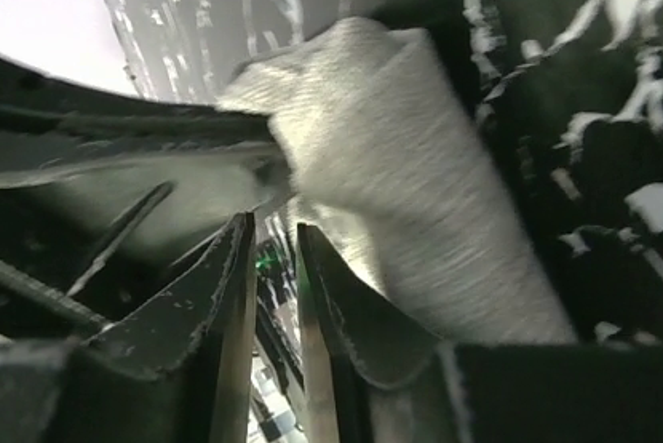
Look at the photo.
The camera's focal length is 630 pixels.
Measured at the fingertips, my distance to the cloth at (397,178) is 1.8 inches.
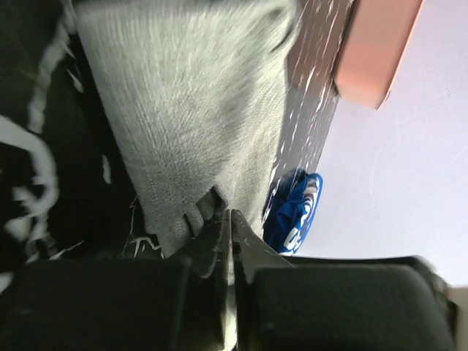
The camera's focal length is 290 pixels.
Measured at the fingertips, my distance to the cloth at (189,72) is 3.1 inches.
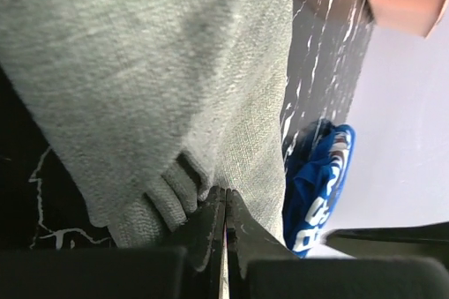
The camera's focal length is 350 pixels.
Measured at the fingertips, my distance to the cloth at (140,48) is 3.3 inches.
